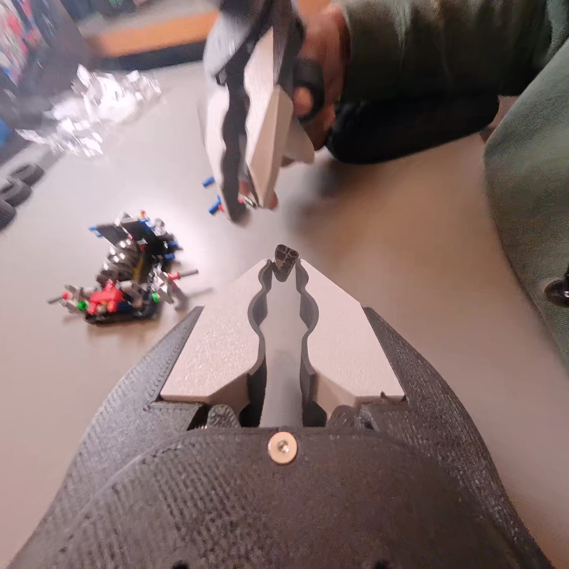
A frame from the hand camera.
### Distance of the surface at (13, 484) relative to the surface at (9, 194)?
Approximately 34.4cm

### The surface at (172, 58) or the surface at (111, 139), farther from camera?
The surface at (172, 58)

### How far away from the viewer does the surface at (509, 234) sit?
Approximately 17.8cm

